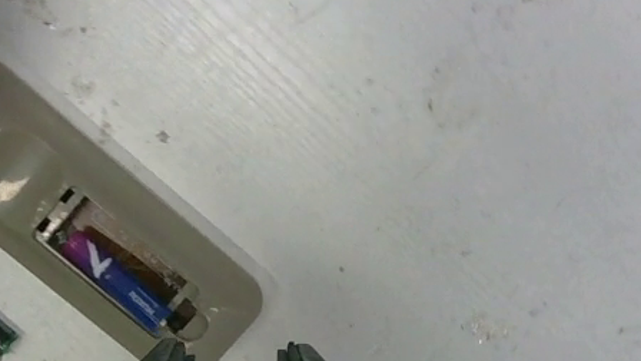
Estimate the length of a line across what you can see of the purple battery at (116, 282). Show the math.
Physical span ≈ 4.3 cm
Endpoints: (67, 238), (162, 323)
Span in pixels = √((162 - 67)² + (323 - 238)²) = 127 px
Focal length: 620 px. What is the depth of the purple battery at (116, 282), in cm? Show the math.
Distance = focal length × physical span / span in pixels = 620 × 4.3 / 127 = 21.0 cm
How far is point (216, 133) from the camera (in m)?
0.223
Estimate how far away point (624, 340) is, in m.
0.242
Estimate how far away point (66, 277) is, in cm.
21.4
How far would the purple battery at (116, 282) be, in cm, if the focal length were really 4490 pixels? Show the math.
Distance = focal length × physical span / span in pixels = 4490 × 4.3 / 127 = 152.0 cm
